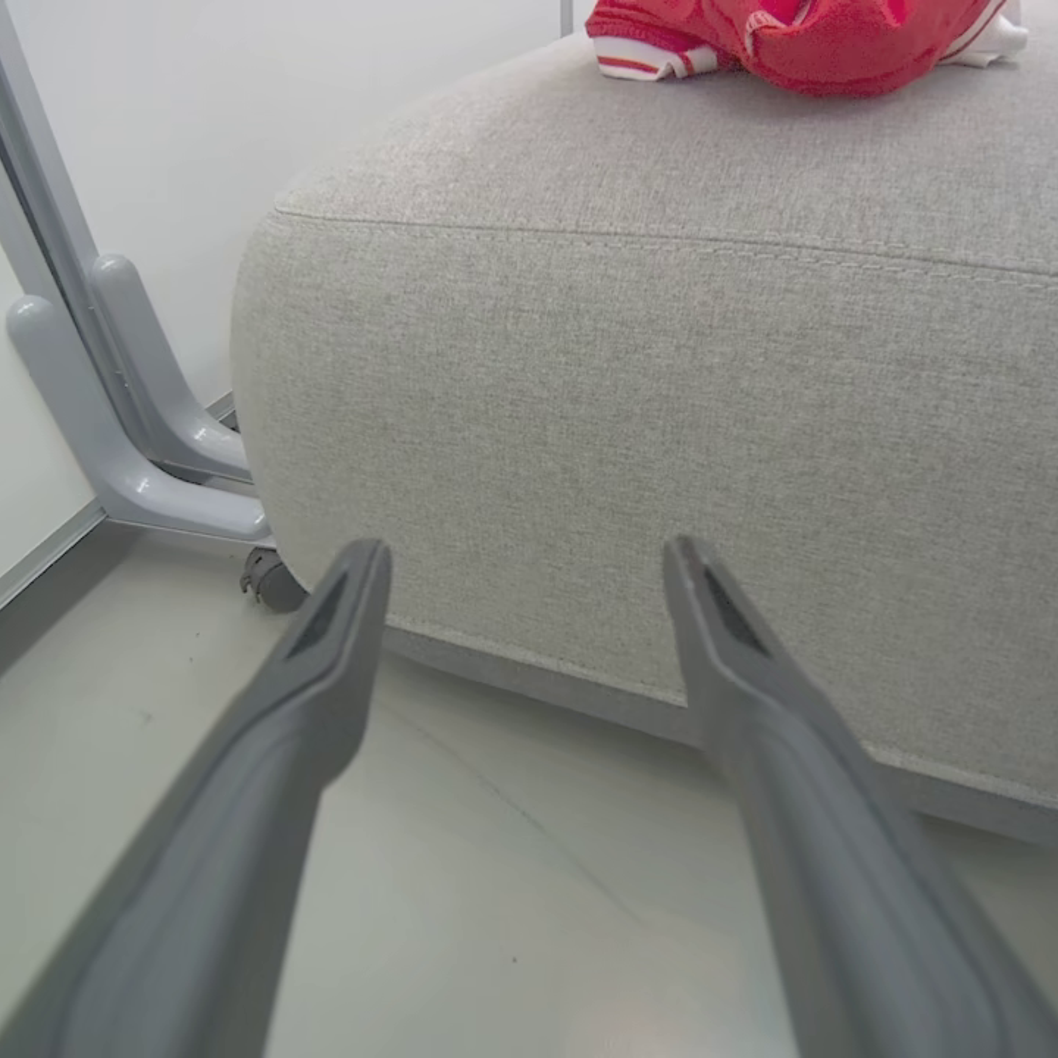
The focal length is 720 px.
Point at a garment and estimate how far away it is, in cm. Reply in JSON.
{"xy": [823, 46], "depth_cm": 25.3}
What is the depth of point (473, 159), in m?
0.298
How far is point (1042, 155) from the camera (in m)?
0.240
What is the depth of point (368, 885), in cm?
40.6
